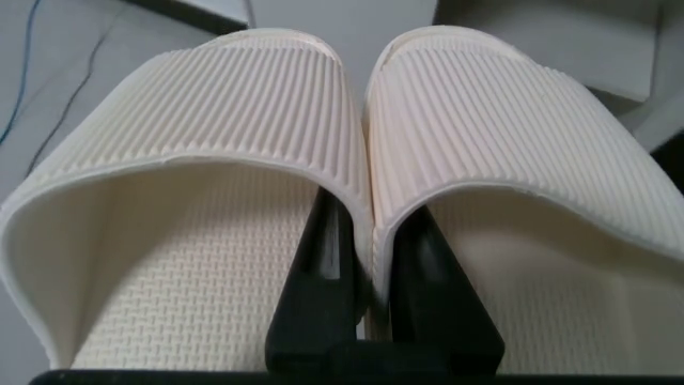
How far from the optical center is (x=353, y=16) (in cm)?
41.9

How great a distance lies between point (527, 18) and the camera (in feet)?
1.785

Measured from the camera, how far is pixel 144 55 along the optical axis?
109.6cm

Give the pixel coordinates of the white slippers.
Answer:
[246, 139]

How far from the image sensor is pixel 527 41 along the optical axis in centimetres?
53.3

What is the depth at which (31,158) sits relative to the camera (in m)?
0.889

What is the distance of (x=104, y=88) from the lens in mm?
1020
